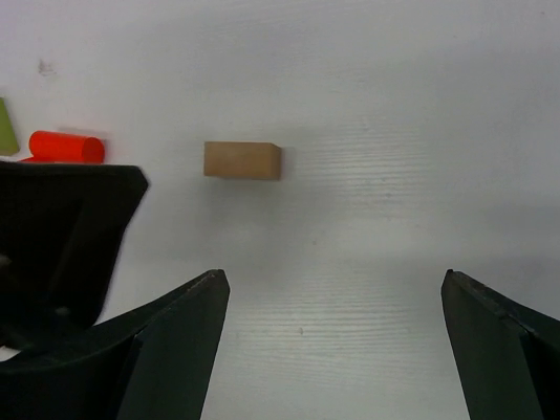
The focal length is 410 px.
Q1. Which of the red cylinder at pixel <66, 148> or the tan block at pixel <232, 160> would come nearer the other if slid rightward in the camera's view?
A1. the red cylinder

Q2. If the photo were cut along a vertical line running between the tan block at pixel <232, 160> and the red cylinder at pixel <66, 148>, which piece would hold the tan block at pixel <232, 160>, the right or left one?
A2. right

